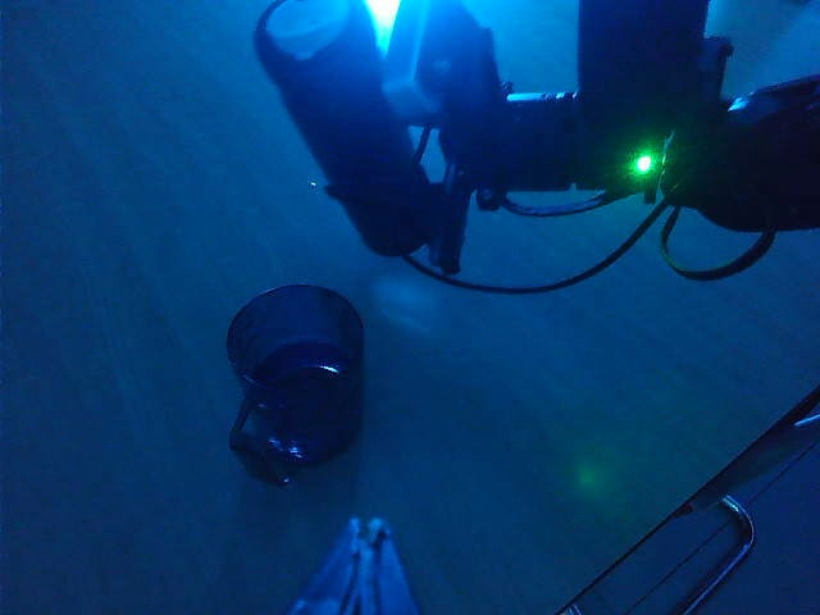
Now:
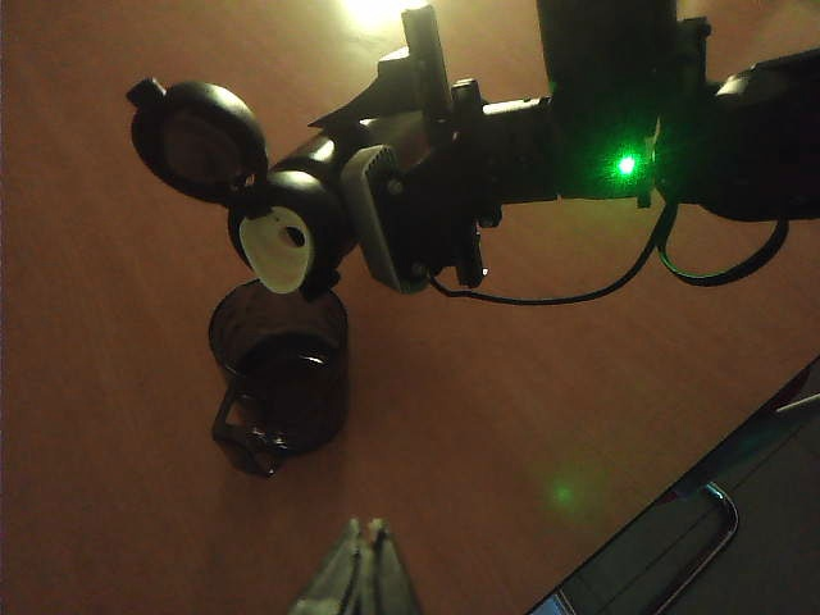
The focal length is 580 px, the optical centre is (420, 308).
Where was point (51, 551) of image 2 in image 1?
[69, 558]
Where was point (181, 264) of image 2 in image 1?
[199, 273]
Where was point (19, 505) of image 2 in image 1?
[38, 511]
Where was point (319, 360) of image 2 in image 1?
[334, 369]
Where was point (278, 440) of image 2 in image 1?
[293, 449]
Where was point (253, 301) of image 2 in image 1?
[270, 311]
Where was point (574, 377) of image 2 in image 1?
[589, 388]
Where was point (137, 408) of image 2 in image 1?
[155, 416]
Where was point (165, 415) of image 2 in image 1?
[182, 423]
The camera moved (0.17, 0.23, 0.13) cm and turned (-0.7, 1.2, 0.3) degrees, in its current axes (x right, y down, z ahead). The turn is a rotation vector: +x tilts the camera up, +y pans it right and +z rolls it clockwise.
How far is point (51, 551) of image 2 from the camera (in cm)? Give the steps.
Match in image 1: (69, 558)
Lens distortion: small
Without the rotation = (69, 558) rotated by (0.7, -1.2, -0.3) degrees = (55, 555)
Parallax in x = 55 - 51 = 4 px, too small to triangulate
Depth ≈ 33.7 cm
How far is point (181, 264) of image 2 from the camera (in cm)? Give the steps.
Match in image 1: (199, 273)
Lens distortion: small
Without the rotation = (199, 273) rotated by (0.7, -1.2, -0.3) degrees = (185, 267)
Parallax in x = 185 - 181 = 4 px, too small to triangulate
Depth ≈ 48.0 cm
